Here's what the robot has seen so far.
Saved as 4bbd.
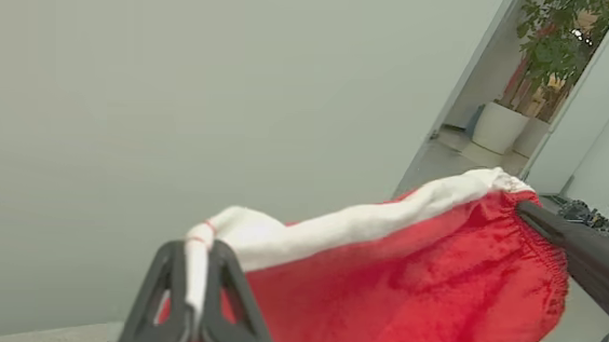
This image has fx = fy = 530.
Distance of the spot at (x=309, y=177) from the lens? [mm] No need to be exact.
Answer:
791 millimetres
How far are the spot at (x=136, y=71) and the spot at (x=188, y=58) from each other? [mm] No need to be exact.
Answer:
60 millimetres
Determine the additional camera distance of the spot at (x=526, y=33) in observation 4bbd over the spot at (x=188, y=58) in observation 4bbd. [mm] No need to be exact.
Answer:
3265 millimetres
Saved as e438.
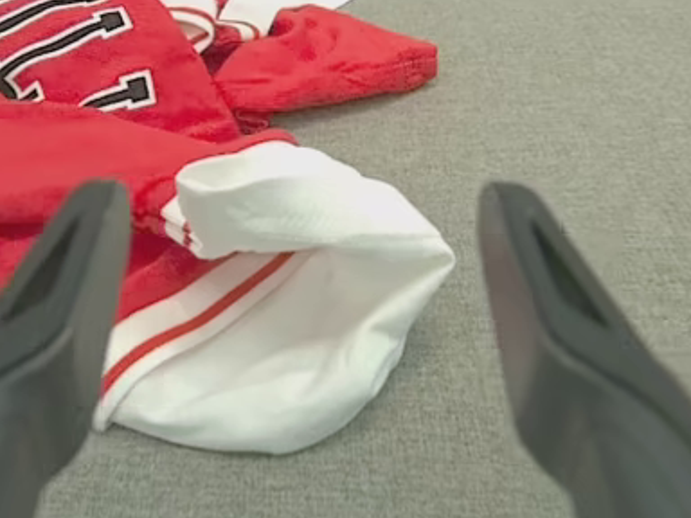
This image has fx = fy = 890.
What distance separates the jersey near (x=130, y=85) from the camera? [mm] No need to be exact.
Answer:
296 millimetres
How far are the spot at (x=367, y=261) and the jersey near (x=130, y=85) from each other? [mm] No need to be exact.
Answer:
125 millimetres
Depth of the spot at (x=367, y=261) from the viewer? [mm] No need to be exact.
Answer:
220 millimetres
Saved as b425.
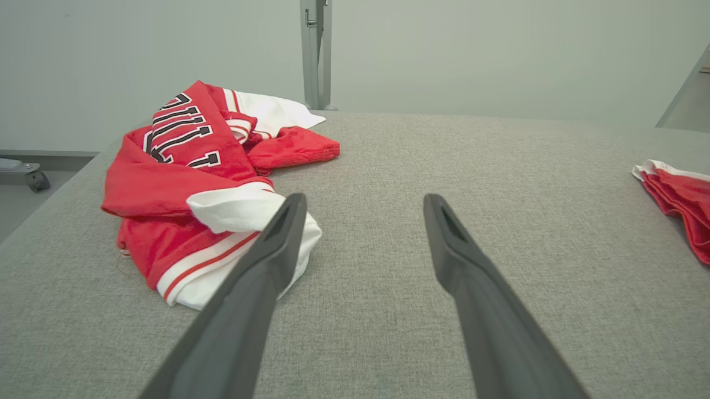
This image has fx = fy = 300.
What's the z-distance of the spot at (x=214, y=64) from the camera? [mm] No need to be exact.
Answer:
621 millimetres
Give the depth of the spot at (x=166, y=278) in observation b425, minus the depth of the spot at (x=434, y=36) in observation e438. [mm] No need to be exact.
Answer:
-200 millimetres
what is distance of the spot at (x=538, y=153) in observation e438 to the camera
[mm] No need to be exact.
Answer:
309 millimetres
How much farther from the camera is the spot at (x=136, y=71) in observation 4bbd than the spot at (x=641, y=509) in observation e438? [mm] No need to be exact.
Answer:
454 millimetres
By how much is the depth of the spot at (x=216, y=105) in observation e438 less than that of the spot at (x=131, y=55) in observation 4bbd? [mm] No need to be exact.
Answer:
207 millimetres
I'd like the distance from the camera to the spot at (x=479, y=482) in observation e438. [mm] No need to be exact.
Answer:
225 millimetres
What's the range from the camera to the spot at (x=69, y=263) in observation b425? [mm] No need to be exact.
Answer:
203 millimetres
